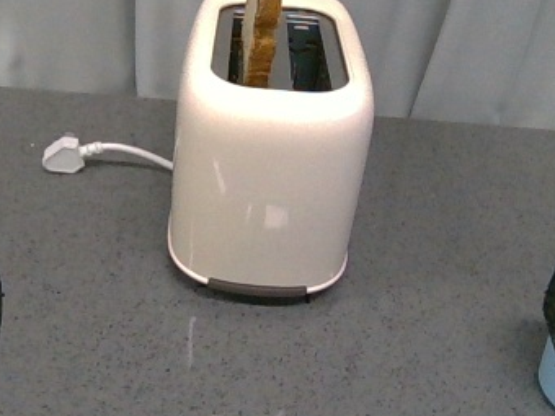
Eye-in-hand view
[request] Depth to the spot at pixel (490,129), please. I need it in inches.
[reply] 29.3 in
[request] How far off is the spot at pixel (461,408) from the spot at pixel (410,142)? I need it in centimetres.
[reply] 32.9 cm
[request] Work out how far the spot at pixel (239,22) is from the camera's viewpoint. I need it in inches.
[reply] 19.3 in
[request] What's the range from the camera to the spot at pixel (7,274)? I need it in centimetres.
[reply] 47.6 cm
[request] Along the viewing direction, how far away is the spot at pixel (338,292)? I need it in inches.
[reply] 19.9 in
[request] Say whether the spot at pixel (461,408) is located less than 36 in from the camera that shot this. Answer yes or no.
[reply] yes
